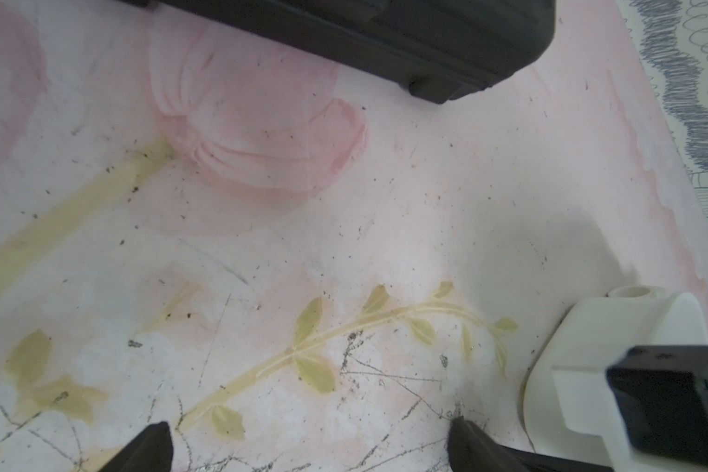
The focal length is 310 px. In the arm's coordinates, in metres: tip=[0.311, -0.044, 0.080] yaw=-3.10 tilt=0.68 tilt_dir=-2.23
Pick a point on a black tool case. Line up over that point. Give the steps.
Black tool case: at (377, 30)
Where the gripper would land: (250, 380)
Error right in the picture ≈ 0.041 m
Error up in the picture ≈ 0.144 m
Picture right, in the arm's axes = (cos(yaw), sin(yaw)) = (cos(-3.10), sin(-3.10)) = (-0.999, -0.042)
Picture up, in the arm's axes = (-sin(yaw), cos(yaw)) = (0.042, -0.999)
Move = error right × picture right + error up × picture up = 0.041 × (-0.999, -0.042) + 0.144 × (0.042, -0.999) = (-0.035, -0.146) m
Target = tip + move = (0.311, -0.044) + (-0.035, -0.146) = (0.276, -0.190) m
Distance to move = √((-0.035)² + (-0.146)²) = 0.150 m
Lined up already (within 0.02 m)? 0.150 ≥ 0.02, so no
